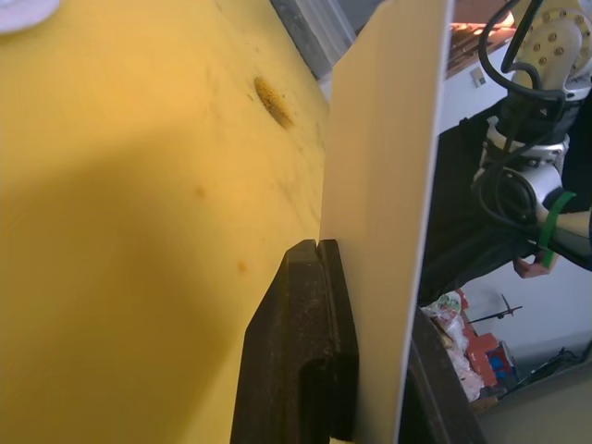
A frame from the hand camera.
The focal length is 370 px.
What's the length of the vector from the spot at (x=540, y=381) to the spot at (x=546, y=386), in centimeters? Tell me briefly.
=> They're about 0.6 cm apart.
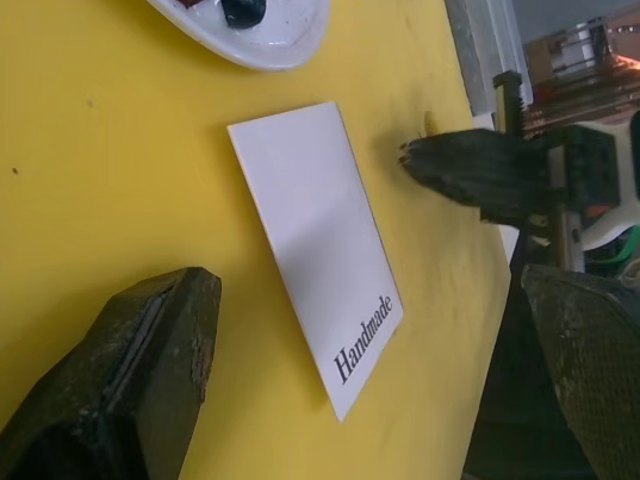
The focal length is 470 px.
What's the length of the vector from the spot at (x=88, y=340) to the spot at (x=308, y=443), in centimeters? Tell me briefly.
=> They're about 7.7 cm apart.
